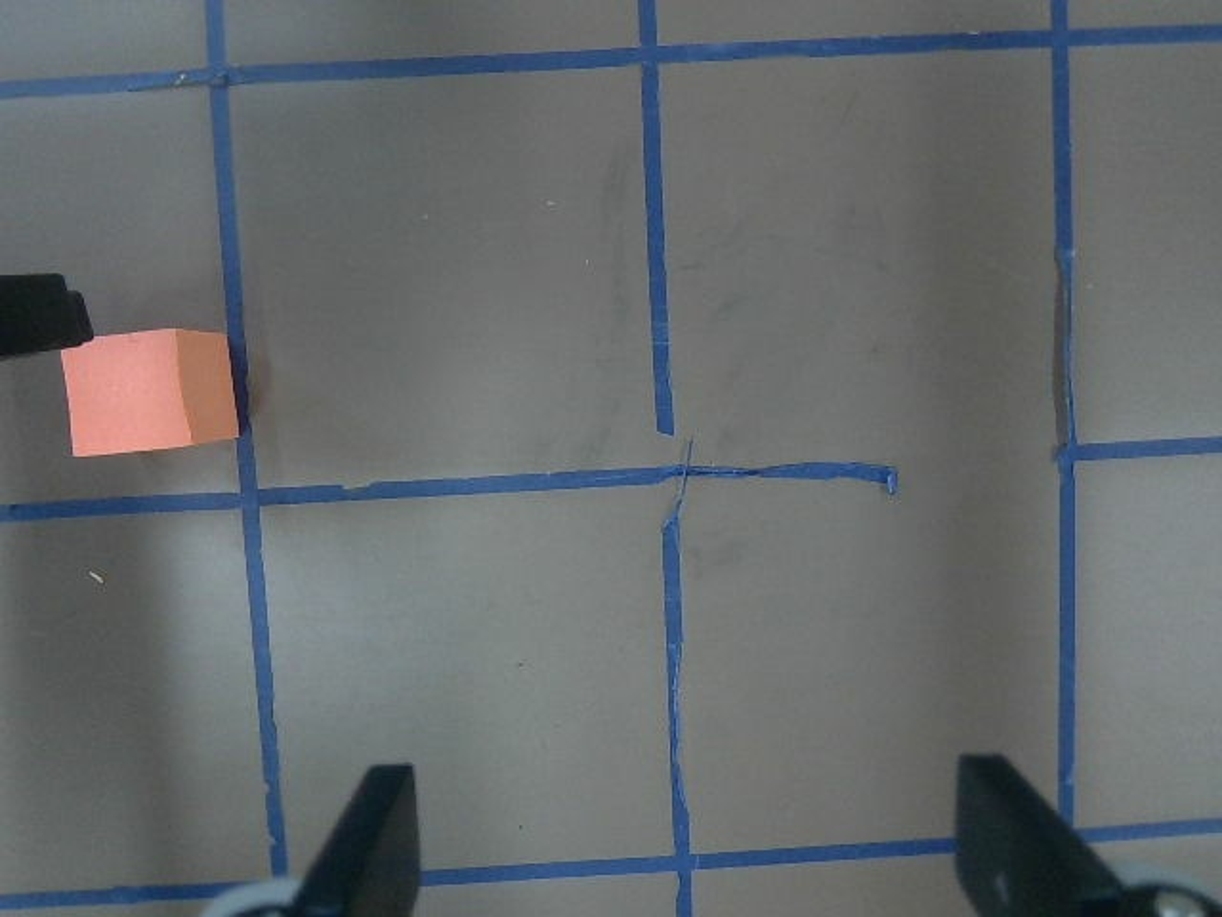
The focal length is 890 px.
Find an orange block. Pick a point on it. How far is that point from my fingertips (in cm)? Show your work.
Where the fingertips would meet: at (681, 781), depth ≈ 16.0 cm
Orange block: at (149, 390), depth ≈ 44.5 cm
Ahead = object depth − fingertip depth = 44.5 − 16.0 = 28.5 cm
Right of the fingertips ≈ -24.5 cm
Down from the fingertips ≈ -9.4 cm
Distance = √(ahead² + right² + down²) = √(28.5² + (-24.5)² + (-9.4)²) = 38.7 cm
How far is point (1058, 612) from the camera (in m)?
0.526
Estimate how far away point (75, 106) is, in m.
0.488
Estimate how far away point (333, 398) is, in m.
0.506
